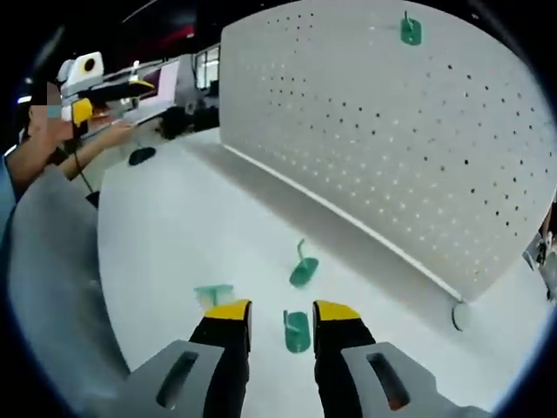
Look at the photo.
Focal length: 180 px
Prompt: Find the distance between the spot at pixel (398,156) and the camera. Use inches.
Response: 7.7 in.

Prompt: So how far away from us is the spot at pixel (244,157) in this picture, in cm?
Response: 44.5 cm.

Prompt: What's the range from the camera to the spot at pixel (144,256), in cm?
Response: 20.4 cm.

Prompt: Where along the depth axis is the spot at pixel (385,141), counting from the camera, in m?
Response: 0.198 m.

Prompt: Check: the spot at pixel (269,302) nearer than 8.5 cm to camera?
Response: No.

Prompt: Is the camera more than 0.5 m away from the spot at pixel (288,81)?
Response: No.

